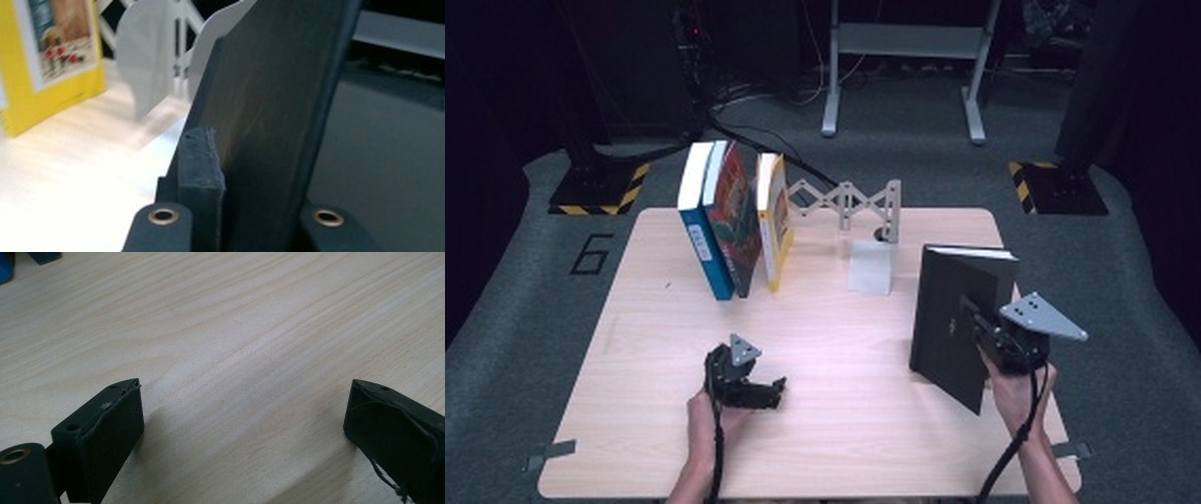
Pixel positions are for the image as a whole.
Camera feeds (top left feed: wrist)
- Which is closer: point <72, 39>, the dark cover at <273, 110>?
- That's the dark cover at <273, 110>.
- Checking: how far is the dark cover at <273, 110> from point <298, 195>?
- About 0.9 inches.
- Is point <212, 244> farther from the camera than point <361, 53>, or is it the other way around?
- Point <361, 53> is further.
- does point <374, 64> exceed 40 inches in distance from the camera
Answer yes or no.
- yes
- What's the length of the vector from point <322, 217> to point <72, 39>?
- It's about 16.6 inches.
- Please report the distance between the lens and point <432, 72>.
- Around 84.1 inches.
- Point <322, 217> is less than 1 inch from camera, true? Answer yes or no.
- no
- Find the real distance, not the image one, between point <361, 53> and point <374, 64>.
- Around 4.1 inches, point to point.
